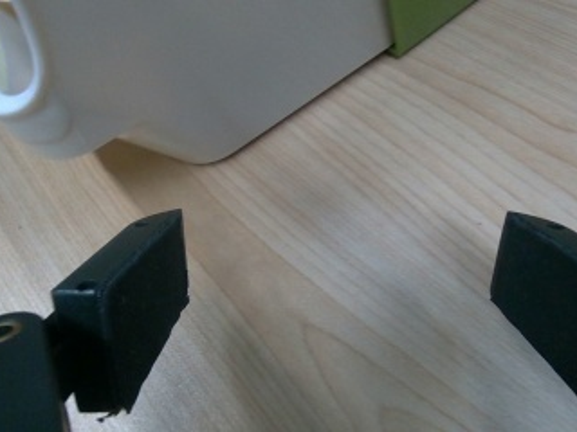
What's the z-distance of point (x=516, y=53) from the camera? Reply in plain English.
It's roughly 7 inches from the lens.
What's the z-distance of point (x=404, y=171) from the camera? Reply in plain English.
It's roughly 6 inches from the lens.
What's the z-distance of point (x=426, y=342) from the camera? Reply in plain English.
It's roughly 4 inches from the lens.
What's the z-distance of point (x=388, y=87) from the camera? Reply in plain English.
It's roughly 7 inches from the lens.
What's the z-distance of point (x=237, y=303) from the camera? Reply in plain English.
It's roughly 5 inches from the lens.
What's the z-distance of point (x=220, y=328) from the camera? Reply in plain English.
It's roughly 5 inches from the lens.
